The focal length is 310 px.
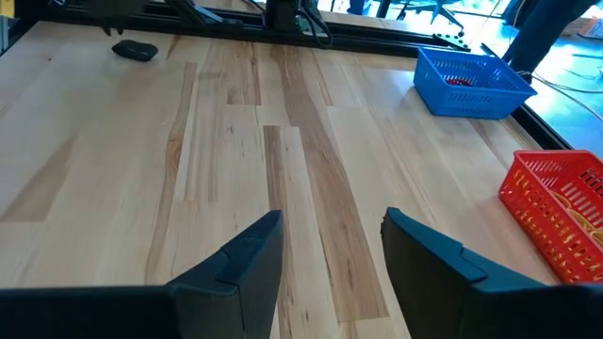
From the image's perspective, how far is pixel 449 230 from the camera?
0.311m

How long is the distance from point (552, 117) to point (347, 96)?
2.606 metres

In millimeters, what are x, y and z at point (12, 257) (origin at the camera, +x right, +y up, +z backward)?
(-214, -64, -221)

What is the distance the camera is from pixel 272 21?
51.3 centimetres

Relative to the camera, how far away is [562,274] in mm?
288

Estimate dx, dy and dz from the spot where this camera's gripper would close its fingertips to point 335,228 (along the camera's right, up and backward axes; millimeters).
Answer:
(16, -36, -179)

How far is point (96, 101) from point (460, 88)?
0.455 metres

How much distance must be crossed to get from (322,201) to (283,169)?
0.055 metres

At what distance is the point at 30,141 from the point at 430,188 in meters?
0.414

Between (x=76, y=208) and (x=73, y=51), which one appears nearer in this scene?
(x=76, y=208)

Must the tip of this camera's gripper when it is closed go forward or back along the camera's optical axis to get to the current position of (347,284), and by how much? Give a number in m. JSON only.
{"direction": "forward", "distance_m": 0.143}

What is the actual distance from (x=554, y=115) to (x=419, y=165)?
8.772 feet

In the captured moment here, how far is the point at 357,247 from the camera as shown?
27.9 centimetres

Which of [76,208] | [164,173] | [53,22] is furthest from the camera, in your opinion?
[53,22]

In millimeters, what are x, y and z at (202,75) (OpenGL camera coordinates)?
(-146, 130, -422)

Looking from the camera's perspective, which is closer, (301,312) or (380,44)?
(301,312)

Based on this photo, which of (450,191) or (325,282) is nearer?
(325,282)

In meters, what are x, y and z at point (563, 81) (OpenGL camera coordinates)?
(2.376, 0.822, -2.818)

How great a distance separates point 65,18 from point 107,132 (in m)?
0.272

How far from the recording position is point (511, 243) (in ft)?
1.026

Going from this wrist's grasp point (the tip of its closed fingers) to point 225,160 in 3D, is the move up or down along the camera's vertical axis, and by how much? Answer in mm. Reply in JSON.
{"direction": "up", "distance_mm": 28}

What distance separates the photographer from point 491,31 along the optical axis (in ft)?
10.872

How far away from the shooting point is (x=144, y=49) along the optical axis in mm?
421

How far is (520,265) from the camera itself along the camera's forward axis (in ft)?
0.972

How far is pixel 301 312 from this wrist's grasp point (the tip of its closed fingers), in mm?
151

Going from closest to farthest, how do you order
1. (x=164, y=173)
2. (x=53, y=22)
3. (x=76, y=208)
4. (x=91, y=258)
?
(x=91, y=258)
(x=76, y=208)
(x=164, y=173)
(x=53, y=22)

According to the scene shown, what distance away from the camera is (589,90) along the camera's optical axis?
2.785 metres
